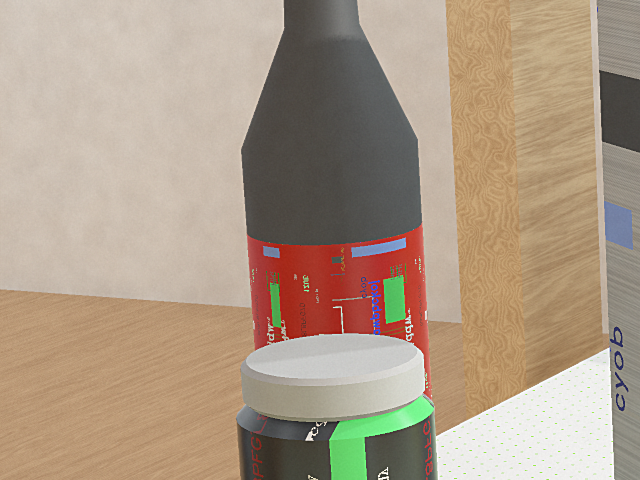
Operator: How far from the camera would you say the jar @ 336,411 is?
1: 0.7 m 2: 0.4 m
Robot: 1
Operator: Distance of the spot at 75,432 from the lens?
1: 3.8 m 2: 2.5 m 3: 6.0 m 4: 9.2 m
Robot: 1
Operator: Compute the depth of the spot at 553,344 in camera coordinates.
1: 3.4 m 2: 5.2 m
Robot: 1
